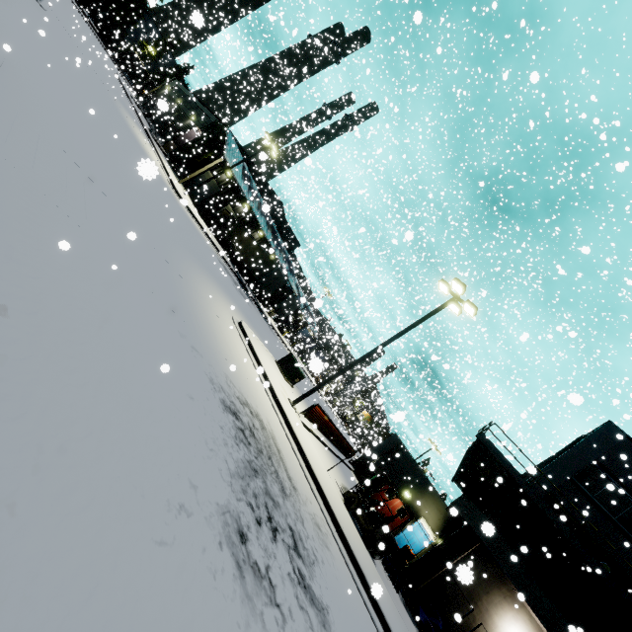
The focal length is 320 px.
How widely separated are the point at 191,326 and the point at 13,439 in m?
6.06

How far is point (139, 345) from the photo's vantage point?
505 cm

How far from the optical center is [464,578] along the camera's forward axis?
126 inches

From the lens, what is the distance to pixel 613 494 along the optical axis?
17062 millimetres

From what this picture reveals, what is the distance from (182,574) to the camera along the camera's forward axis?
10.3 ft

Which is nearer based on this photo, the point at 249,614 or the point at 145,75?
the point at 249,614

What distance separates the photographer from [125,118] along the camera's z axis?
23531mm

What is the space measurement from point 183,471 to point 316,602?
3.85m

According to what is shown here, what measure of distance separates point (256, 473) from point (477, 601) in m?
17.6

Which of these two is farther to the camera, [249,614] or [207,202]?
[207,202]

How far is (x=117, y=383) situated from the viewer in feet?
12.9

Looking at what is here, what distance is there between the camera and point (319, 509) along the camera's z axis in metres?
9.72

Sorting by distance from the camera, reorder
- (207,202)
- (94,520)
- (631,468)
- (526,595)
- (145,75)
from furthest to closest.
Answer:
(145,75) → (207,202) → (631,468) → (526,595) → (94,520)

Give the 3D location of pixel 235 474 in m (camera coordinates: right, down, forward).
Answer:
(-1.43, 2.81, 5.60)

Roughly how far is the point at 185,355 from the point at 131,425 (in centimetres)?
307

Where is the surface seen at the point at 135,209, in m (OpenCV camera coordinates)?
(-5.77, -3.40, 10.12)

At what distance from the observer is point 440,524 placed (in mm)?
24562

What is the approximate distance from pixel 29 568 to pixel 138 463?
4.83 ft

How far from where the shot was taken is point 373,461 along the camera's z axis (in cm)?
2814

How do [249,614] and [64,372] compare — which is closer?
[64,372]

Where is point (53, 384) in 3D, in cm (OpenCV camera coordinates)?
(-250, 66, 302)

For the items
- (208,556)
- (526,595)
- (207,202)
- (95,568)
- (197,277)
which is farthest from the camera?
(207,202)

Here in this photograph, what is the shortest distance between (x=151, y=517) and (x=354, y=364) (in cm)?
1278
